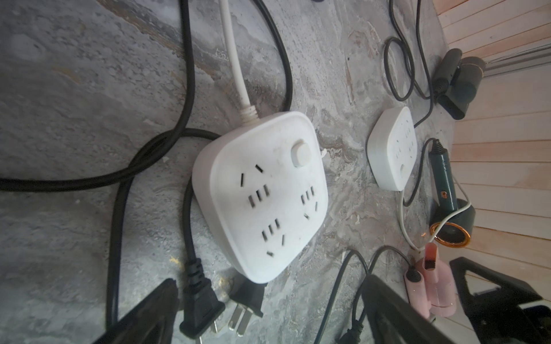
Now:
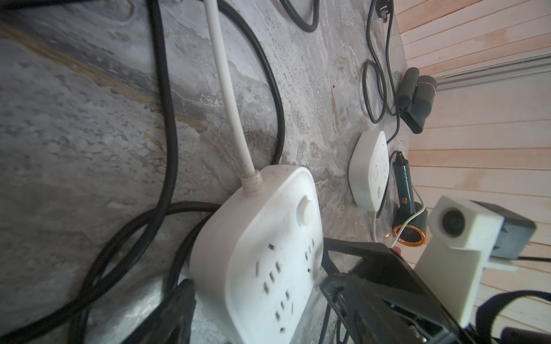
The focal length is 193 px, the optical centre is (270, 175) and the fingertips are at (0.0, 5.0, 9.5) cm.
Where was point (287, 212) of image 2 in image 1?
[278, 145]
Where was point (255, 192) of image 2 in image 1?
[249, 122]
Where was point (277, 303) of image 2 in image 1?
[265, 224]
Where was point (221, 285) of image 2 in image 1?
[208, 176]
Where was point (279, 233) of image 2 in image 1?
[268, 160]
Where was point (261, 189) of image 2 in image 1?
[254, 120]
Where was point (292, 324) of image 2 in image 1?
[283, 255]
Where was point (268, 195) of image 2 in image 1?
[259, 124]
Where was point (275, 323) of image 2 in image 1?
[260, 240]
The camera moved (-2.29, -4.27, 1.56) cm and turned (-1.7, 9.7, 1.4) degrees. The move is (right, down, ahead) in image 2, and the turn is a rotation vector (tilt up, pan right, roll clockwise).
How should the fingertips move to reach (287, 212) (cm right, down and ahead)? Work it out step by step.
Same point in image 1: (278, 145)
Lens distortion: small
Corrected for the turn = (278, 145) rotated by (1.7, -9.7, -1.4) degrees = (244, 139)
Shift in y = 139 - 212 = -73 px
Pixels from centre = 139 - 175 = -36 px
Depth = (focal length * move down - pixels from centre * move ahead) / shift = (193 * (-4.27) - (-36) * 1.56) / (-73) = (-824.11 - (-56.16)) / (-73) = -767.95 / (-73) = 10.5 cm
Right of the camera = (x - centre x) * depth / focal length = (287 - 270) * 10.5 / 193 = 0.9 cm
Down from the camera = (y - centre y) * depth / focal length = (212 - 175) * 10.5 / 193 = 2.0 cm
Offset = (right, down, depth) - fingertips = (0.9, 2.0, 10.5) - (0.0, 5.0, 9.5) = (0.9, -3.0, 1.0) cm
Between the fingers? no
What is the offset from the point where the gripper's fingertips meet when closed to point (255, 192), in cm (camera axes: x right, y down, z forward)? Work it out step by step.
Same point in image 1: (249, 122)
Lens distortion: small
Corrected for the turn = (249, 122) rotated by (1.7, -9.7, -1.4) degrees = (213, 115)
Shift in y = 115 - 192 = -77 px
Pixels from centre = 115 - 175 = -60 px
Depth = (focal length * move down - pixels from centre * move ahead) / shift = (193 * (-4.27) - (-60) * 1.56) / (-77) = (-824.11 - (-93.6)) / (-77) = -730.51 / (-77) = 9.5 cm
Right of the camera = (x - centre x) * depth / focal length = (255 - 270) * 9.5 / 193 = -0.7 cm
Down from the camera = (y - centre y) * depth / focal length = (192 - 175) * 9.5 / 193 = 0.8 cm
Offset = (right, down, depth) - fingertips = (-0.7, 0.8, 9.5) - (0.0, 5.0, 9.5) = (-0.7, -4.2, 0.0) cm
Between the fingers? no
